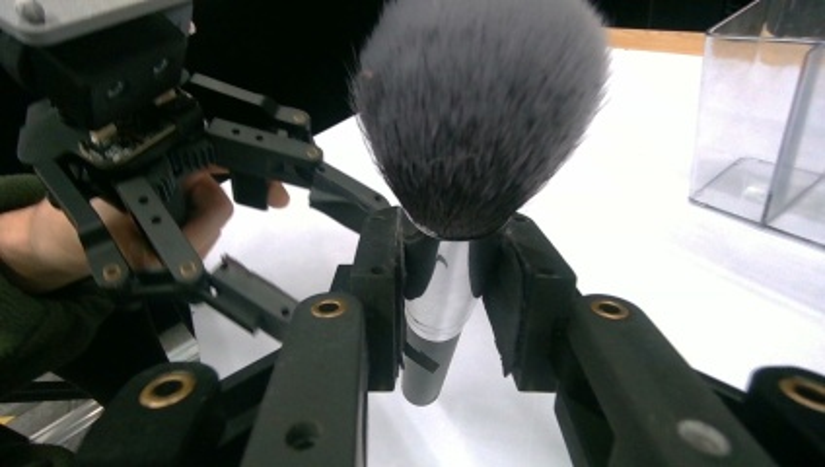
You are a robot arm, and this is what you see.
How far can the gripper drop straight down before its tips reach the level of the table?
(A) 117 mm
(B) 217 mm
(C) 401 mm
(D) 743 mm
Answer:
(A)
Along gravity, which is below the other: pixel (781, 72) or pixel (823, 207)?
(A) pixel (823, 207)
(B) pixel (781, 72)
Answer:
(A)
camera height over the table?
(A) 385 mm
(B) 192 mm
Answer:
(B)
